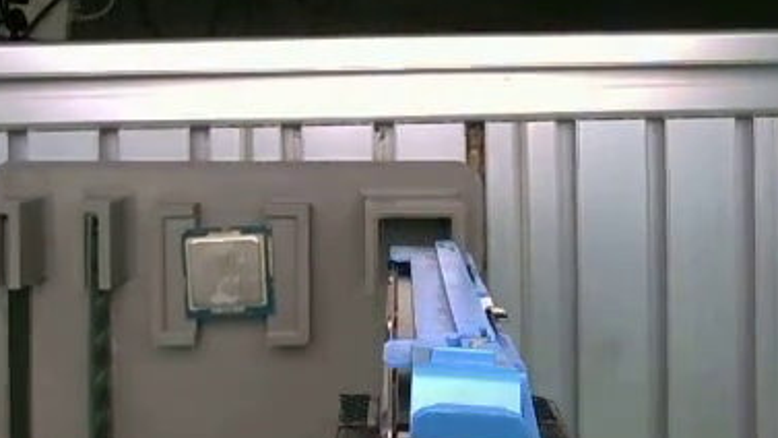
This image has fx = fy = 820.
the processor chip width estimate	3.6 cm
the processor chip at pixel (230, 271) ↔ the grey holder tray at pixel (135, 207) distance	5.0 cm
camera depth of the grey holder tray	34.4 cm
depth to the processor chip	33.6 cm
